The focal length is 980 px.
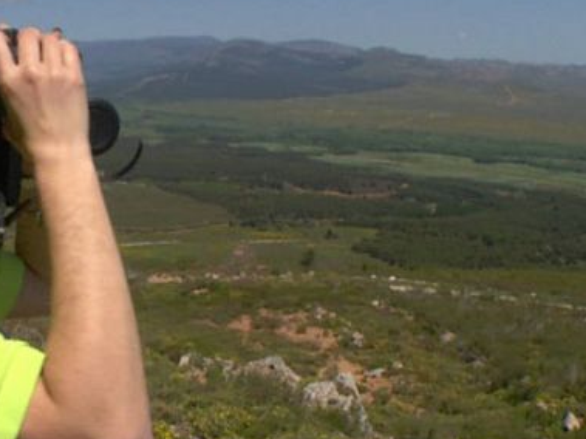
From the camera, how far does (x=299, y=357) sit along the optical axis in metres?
20.0

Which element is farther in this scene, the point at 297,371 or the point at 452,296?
the point at 452,296

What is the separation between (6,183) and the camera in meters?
1.06

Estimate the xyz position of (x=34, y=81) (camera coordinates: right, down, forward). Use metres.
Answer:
(-0.23, -0.12, 0.86)

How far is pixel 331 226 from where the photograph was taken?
71689 mm

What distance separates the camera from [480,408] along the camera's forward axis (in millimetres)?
16228

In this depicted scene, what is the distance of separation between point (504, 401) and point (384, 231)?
51907mm

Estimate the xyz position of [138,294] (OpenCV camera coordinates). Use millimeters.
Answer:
(-5046, 2452, 31633)

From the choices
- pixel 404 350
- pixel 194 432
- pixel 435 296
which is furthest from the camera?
pixel 435 296

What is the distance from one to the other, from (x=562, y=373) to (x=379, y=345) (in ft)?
13.6

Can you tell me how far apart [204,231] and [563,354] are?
44931 millimetres

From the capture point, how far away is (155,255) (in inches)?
1981

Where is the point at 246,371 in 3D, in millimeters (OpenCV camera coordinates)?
(-744, 2453, 15699)

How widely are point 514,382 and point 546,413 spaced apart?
2334mm

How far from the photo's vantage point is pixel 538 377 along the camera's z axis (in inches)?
725

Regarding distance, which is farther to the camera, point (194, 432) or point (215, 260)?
point (215, 260)

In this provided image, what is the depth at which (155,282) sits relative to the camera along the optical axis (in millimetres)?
37652

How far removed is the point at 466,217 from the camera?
7621 centimetres

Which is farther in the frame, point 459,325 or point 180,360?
point 459,325

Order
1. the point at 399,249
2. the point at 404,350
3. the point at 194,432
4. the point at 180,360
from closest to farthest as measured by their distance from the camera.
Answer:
the point at 194,432, the point at 180,360, the point at 404,350, the point at 399,249

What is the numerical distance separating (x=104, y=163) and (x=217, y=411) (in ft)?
35.8

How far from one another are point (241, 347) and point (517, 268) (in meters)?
36.3

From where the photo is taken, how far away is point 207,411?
464 inches
